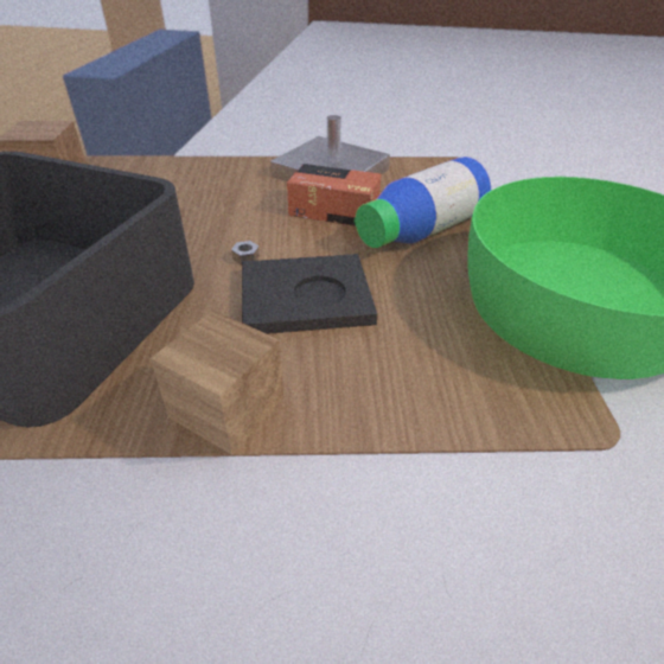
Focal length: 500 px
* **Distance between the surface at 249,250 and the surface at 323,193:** 76 mm
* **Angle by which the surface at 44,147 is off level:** 90°
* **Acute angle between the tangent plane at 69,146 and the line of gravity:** 0°
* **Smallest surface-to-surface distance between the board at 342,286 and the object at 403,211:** 14 mm
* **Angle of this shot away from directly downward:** 49°
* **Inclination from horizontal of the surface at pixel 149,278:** 90°
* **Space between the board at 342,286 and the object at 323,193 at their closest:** 49 mm
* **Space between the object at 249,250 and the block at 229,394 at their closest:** 98 mm
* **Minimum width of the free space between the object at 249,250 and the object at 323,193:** 56 mm
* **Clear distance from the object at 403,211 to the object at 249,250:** 69 mm
